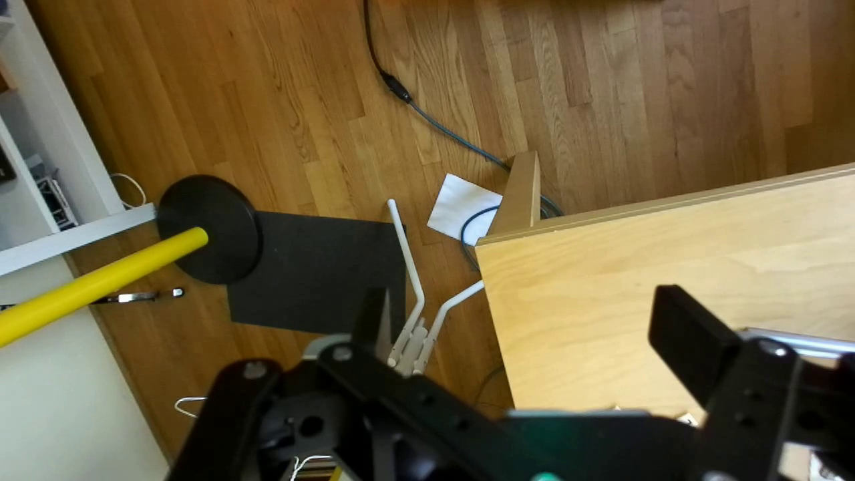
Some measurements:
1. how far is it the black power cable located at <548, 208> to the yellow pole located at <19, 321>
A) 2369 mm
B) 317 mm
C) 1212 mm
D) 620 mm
C
